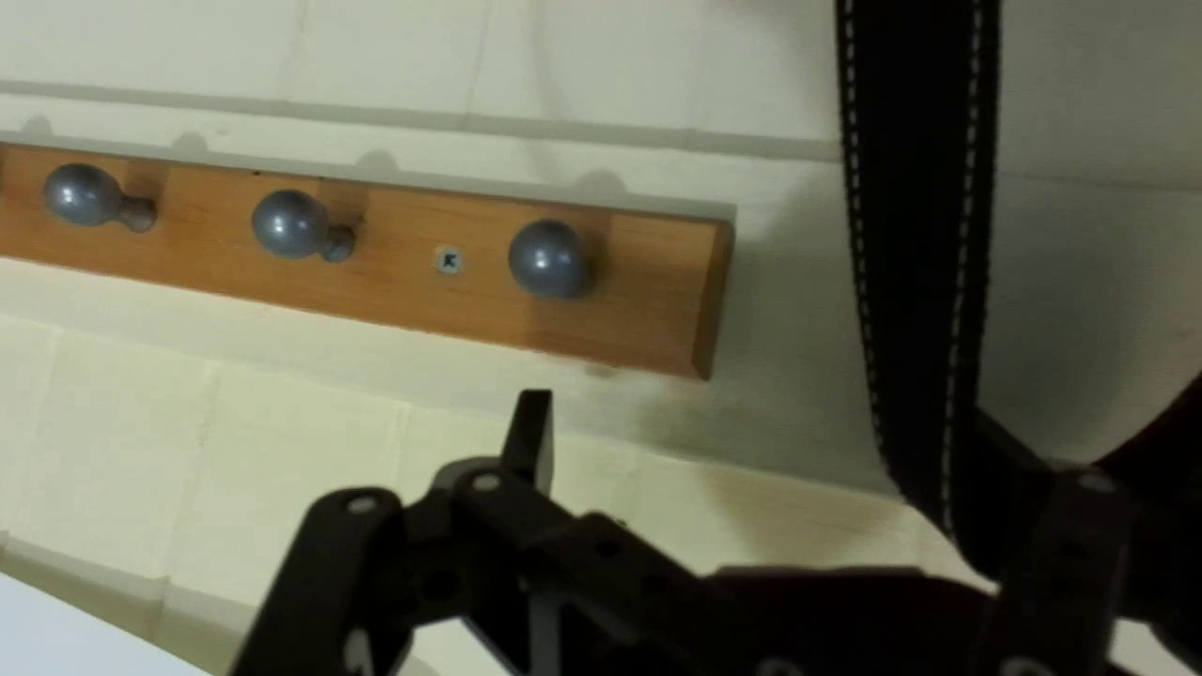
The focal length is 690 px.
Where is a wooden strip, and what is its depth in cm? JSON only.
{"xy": [640, 325], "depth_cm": 19.0}
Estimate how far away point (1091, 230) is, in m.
0.177
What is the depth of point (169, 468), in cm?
26.1
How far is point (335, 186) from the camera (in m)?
0.223
